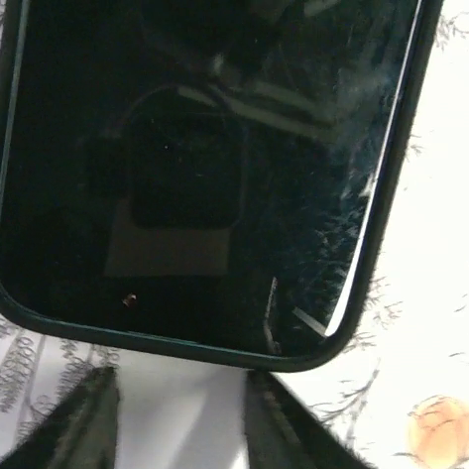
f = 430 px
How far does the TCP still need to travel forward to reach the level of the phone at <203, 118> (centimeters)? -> 1.0
